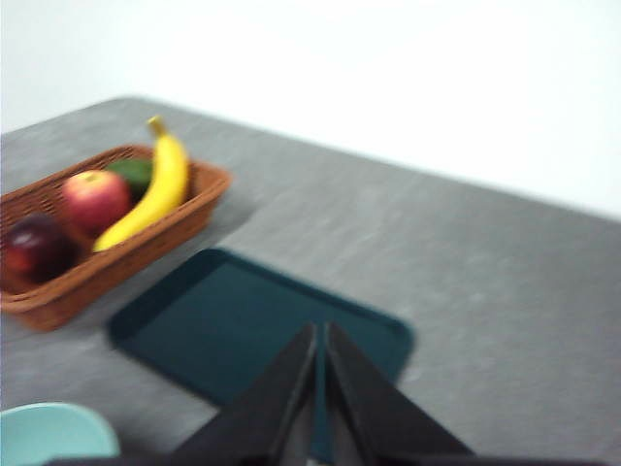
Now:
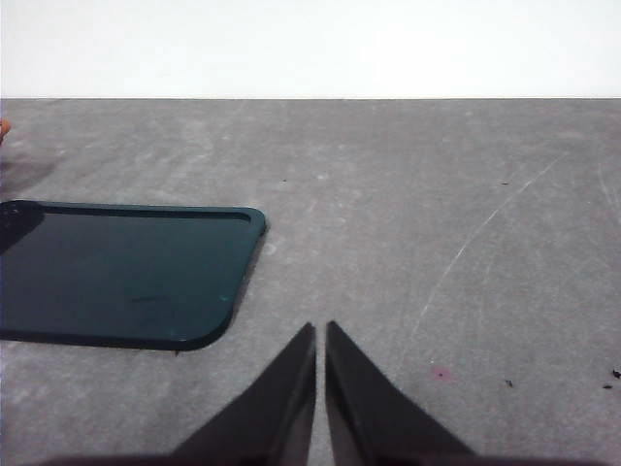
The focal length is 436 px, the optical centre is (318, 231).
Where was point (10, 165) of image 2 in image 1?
[217, 203]
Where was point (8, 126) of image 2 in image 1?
[228, 182]
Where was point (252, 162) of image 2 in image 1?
[413, 257]
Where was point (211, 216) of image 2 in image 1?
[367, 315]
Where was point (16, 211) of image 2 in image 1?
[219, 258]
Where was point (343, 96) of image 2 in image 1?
[520, 191]
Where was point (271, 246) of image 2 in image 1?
[414, 371]
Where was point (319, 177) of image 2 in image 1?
[474, 296]
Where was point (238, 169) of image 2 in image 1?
[399, 262]
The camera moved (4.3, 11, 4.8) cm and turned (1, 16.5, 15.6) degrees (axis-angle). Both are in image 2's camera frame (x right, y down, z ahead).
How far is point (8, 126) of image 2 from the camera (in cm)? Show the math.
In image 1: (228, 182)
Lens distortion: small
Without the rotation = (228, 182) rotated by (-1, -16.5, -15.6) degrees = (76, 232)
Disparity in y = 232 - 126 = 106 px
Pixels from centre = 232 - 231 = 1 px
Depth = (focal length * move down - pixels from centre * move ahead) / disparity = (436 * 11 - 1 * 4.8) / 106 = (4796 - 4.8) / 106 = 4791.2 / 106 = 45.2 cm
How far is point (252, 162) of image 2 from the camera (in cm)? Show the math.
In image 1: (413, 257)
Lens distortion: small
Without the rotation = (413, 257) rotated by (-1, -16.5, -15.6) degrees = (292, 255)
Disparity in y = 255 - 162 = 93 px
Pixels from centre = 255 - 231 = 24 px
Depth = (focal length * move down - pixels from centre * move ahead) / disparity = (436 * 11 - 24 * 4.8) / 93 = (4796 - 115.2) / 93 = 4680.8 / 93 = 50.3 cm
